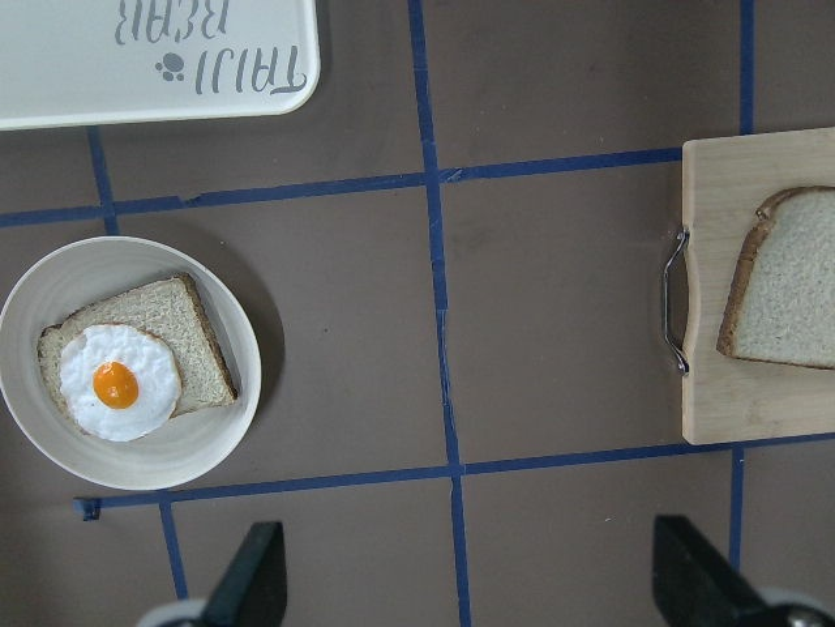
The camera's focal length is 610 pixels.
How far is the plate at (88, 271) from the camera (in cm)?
48.1
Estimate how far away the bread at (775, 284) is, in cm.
45.5
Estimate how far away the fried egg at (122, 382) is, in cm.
46.8
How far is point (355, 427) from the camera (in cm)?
49.6
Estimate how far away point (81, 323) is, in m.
0.457
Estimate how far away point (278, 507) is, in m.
0.511
